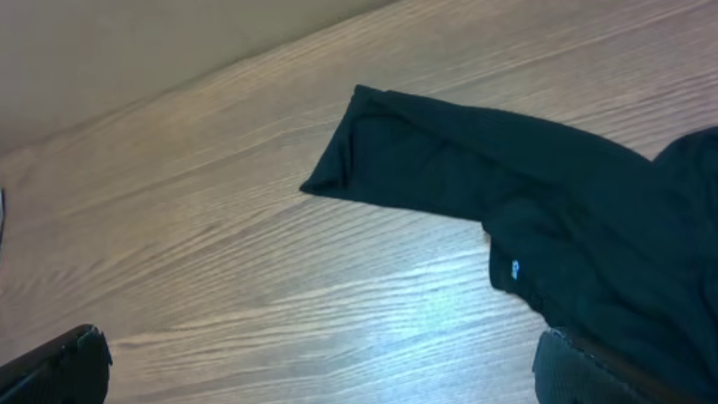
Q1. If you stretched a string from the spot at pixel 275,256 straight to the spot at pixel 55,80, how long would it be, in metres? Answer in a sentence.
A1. They're about 0.431 m apart.

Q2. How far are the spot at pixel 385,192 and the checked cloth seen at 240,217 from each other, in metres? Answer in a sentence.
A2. This image doesn't seem to have a checked cloth in it.

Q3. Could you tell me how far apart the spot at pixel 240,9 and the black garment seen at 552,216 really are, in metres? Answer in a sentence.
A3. The distance is about 0.472 m.

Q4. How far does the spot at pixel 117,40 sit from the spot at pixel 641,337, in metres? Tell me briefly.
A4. ~0.697 m

